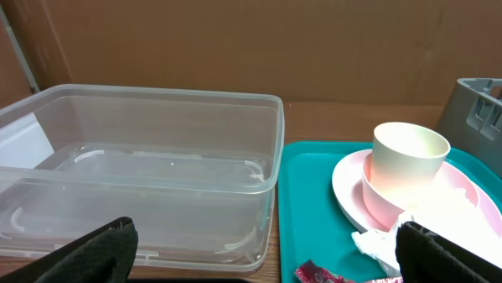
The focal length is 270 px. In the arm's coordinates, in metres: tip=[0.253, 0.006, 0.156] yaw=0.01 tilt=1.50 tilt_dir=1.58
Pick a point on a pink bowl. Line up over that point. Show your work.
Pink bowl: at (382, 200)
Spot straight below the gripper: below the image
Gap right in the image ≈ 0.120 m
Gap up in the image ≈ 0.139 m
Image right, in the arm's axes = (cos(yaw), sin(yaw)) = (cos(0.01), sin(0.01)) = (1.000, 0.010)
Image up, in the arm's axes = (-sin(yaw), cos(yaw)) = (-0.010, 1.000)
Move = gap right · image right + gap up · image up = 0.120 · (1.000, 0.010) + 0.139 · (-0.010, 1.000) = (0.119, 0.140) m
New position = tip + move = (0.253, 0.006) + (0.119, 0.140) = (0.372, 0.146) m
Length of the move = √(0.119² + 0.140²) = 0.184 m
Lined up before the move (within 0.02 m)? 0.184 ≥ 0.02, so no
